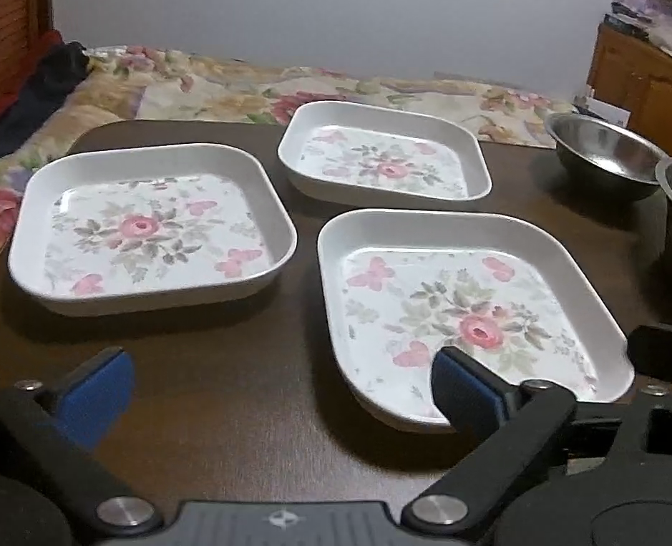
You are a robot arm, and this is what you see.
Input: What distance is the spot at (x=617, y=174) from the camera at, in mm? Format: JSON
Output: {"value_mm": 363}
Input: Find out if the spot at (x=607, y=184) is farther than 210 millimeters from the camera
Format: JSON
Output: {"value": true}
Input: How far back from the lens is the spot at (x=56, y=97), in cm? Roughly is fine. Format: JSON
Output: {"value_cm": 99}
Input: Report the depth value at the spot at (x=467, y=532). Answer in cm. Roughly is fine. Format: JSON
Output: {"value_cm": 6}
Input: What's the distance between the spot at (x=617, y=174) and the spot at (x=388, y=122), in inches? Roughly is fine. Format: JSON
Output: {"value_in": 8}
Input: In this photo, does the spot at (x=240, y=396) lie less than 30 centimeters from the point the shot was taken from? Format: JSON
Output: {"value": true}
